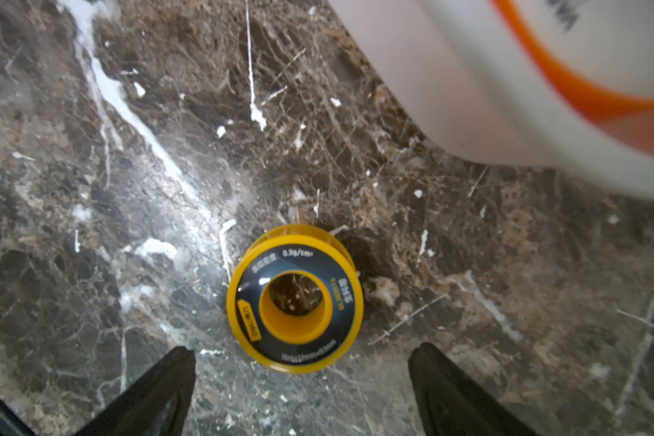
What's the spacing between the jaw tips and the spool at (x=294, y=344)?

About 0.6 cm.

